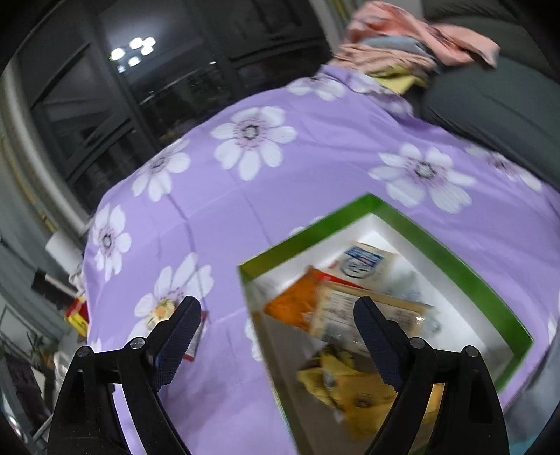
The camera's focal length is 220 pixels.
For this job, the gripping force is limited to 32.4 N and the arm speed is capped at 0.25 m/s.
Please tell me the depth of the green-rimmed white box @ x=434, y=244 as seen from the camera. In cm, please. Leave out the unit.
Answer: 18.0
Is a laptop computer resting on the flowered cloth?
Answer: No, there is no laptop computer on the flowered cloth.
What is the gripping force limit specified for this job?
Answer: 32.4 N.
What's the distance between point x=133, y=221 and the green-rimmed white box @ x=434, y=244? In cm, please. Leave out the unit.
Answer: 73.0
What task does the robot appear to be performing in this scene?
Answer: It appears to be moving small packaged items between the table and the open box.
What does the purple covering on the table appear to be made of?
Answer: Printed fabric.
